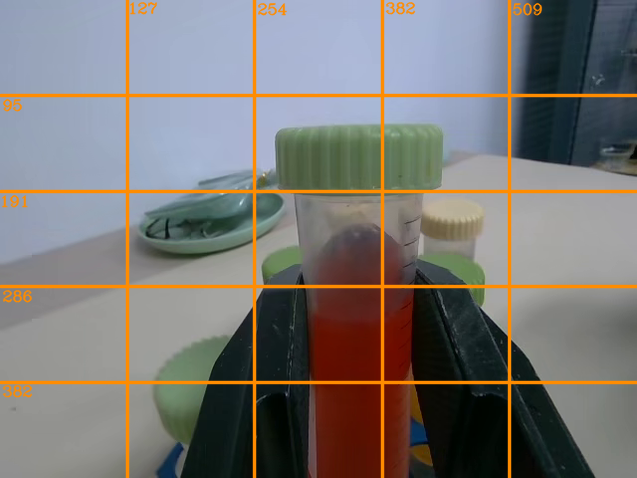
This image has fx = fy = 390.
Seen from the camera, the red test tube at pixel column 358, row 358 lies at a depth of 84 mm.
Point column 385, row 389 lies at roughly 87 mm from the camera.
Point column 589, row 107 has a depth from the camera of 1119 mm.
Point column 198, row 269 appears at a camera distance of 432 mm.
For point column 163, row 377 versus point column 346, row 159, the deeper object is point column 163, row 377.
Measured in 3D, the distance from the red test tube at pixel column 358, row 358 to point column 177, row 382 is 52 mm.
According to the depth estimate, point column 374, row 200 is 74 mm from the camera.
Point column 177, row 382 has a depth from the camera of 104 mm.
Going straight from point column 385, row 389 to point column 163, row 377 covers 61 mm.
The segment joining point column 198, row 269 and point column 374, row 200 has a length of 388 mm.
